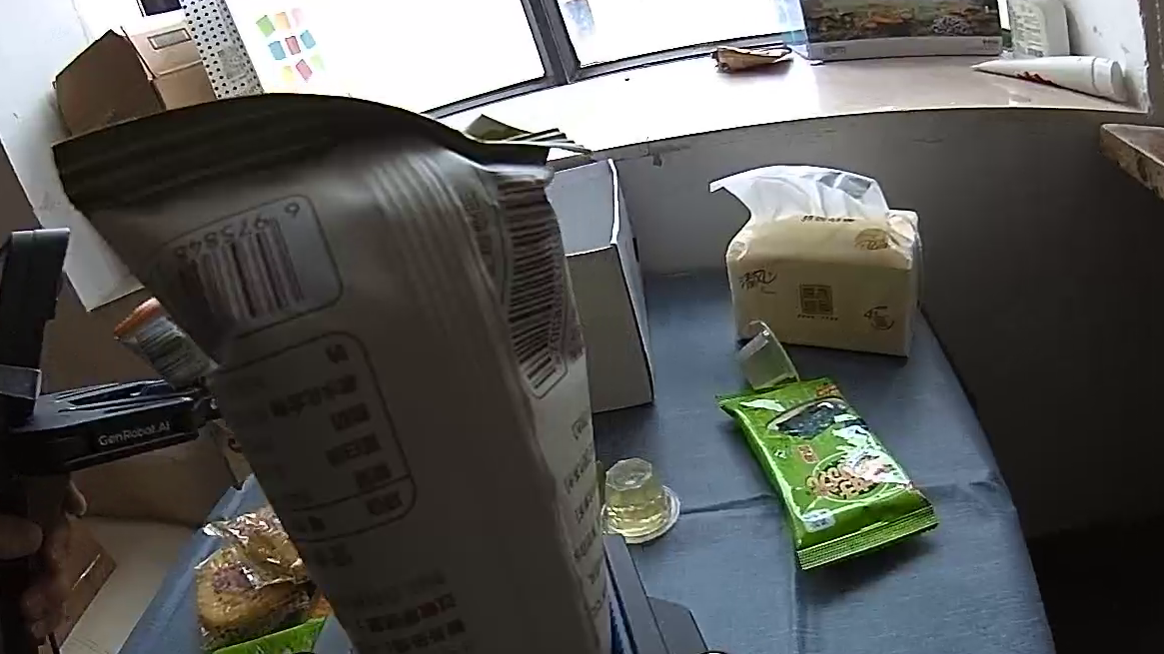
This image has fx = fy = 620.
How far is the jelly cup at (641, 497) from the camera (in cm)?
34.0
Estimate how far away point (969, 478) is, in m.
0.27
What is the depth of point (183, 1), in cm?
73.4
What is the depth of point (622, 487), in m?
0.33
